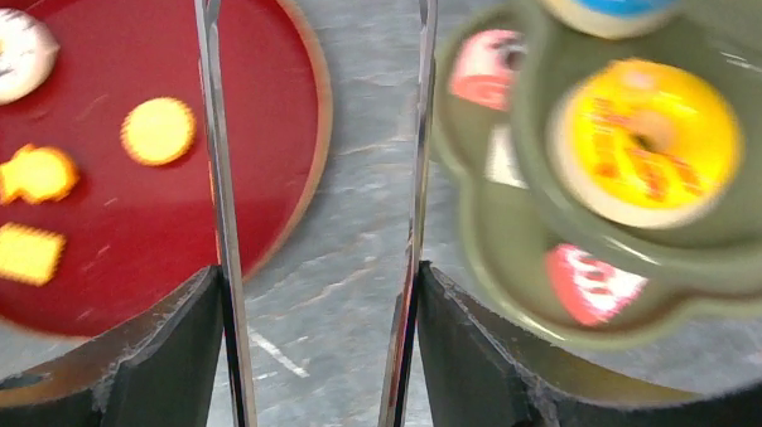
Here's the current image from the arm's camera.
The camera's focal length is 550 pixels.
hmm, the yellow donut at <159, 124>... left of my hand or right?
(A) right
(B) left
(B) left
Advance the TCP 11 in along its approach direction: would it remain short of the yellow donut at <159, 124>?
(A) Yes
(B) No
(B) No
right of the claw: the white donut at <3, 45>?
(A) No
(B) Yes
(A) No
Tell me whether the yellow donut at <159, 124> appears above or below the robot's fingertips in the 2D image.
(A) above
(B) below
(A) above
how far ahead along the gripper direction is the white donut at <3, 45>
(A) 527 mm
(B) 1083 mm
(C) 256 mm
(C) 256 mm
